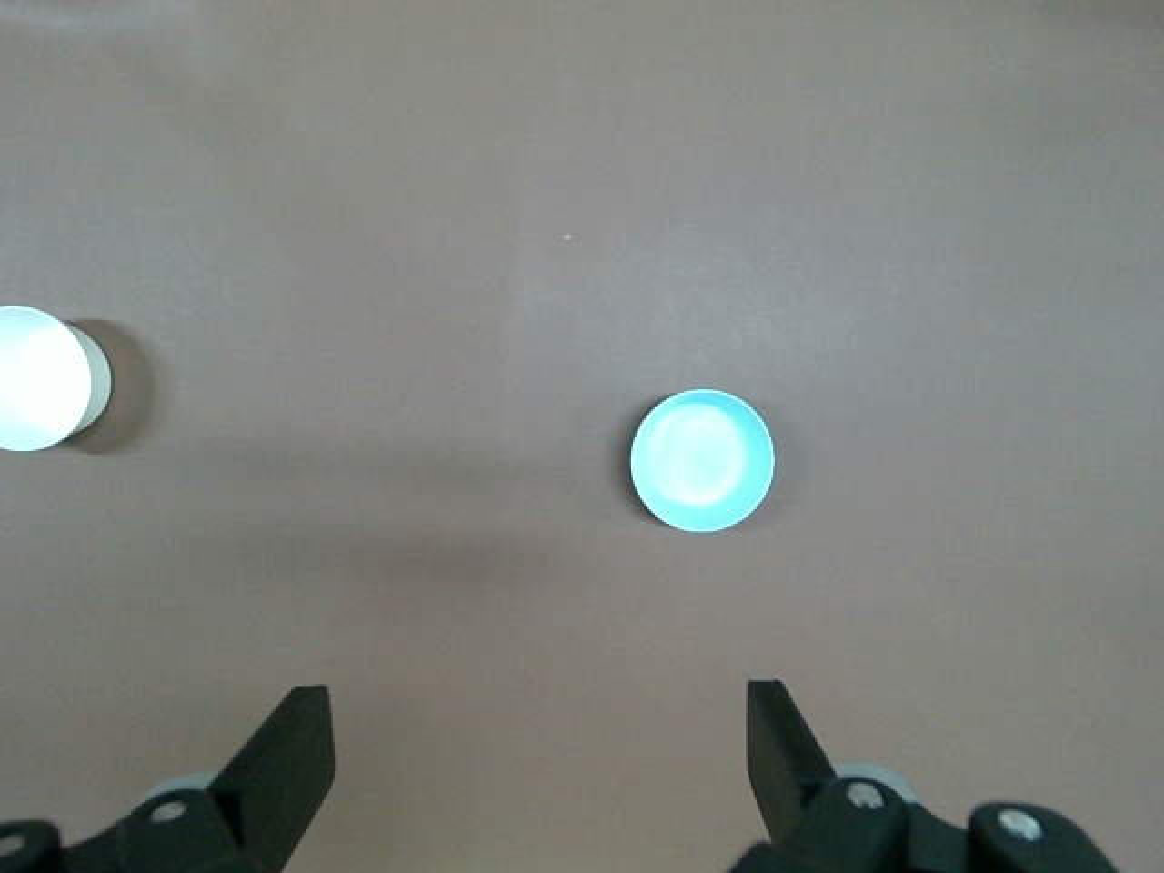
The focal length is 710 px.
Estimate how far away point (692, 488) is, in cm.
62.1
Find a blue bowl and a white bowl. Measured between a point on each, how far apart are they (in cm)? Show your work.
Blue bowl: pixel (702, 462), depth ≈ 61.9 cm
White bowl: pixel (42, 379), depth ≈ 58.8 cm
Offset in the image plane ≈ 56.6 cm
Depth offset = 61.9 - 58.8 = 3.1 cm
Distance = √(offset in the image plane² + depth offset²) = √(56.6² + 3.1²) = 56.7 cm
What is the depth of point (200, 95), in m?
0.596
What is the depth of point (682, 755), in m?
0.649
